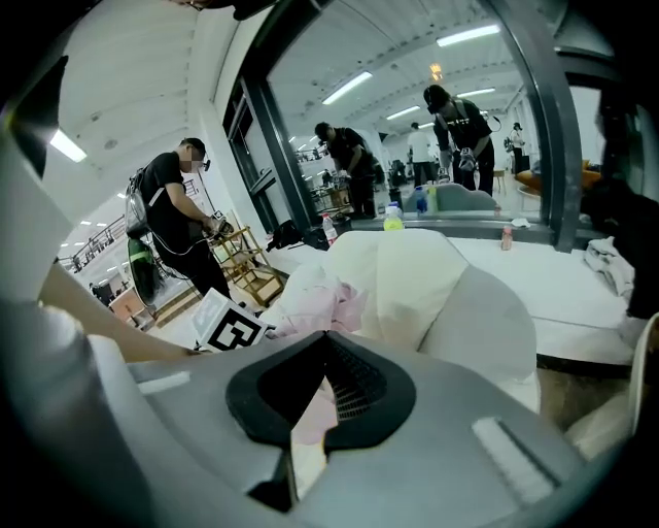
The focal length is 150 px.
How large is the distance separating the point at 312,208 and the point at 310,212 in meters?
0.045

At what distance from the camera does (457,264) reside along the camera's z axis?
0.294 metres

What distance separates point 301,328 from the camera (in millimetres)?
249

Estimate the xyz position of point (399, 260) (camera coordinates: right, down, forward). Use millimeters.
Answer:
(180, -4, 388)

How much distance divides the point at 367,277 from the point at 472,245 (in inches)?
18.63

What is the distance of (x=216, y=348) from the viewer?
0.536 ft

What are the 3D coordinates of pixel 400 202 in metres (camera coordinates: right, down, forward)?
(0.516, -0.436, 1.053)

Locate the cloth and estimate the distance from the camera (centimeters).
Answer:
(335, 304), 26.3 centimeters

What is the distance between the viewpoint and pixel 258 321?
0.678ft

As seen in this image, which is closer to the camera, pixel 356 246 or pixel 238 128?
pixel 356 246

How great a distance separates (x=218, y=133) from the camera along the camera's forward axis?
140.9cm

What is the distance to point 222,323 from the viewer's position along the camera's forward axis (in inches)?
6.87

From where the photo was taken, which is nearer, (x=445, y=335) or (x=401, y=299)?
(x=445, y=335)

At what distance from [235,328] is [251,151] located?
7.270ft

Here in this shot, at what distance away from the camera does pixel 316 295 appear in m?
0.277

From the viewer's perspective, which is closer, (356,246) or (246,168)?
(356,246)

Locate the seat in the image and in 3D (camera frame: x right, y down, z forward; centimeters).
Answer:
(442, 289), at (25.4, 6.2, 30.6)

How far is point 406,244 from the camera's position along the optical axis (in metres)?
0.380

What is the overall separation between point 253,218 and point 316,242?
1.402 meters
